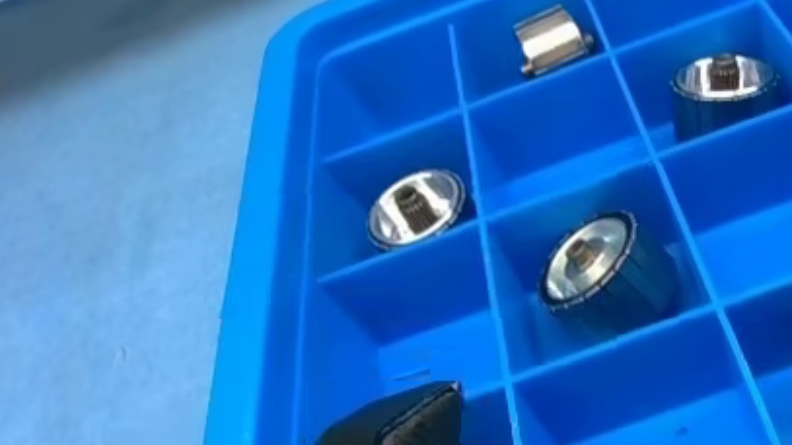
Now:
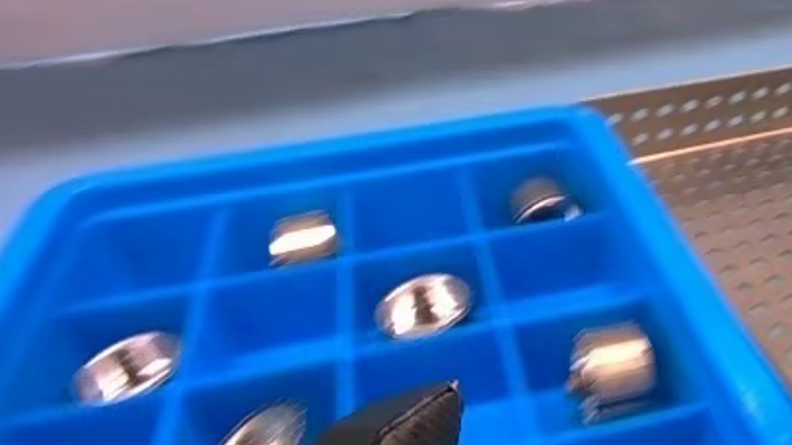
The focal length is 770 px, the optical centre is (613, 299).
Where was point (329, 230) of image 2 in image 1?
[572, 27]
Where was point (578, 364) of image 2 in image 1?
out of view
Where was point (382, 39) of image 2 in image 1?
out of view
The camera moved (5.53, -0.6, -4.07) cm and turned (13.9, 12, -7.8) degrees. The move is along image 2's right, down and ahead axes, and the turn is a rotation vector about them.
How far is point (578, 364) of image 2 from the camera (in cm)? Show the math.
In image 1: out of view, so can't triangulate
Depth ≈ 25.9 cm
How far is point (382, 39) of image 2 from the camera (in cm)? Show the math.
In image 1: out of view, so can't triangulate
Depth ≈ 56.4 cm
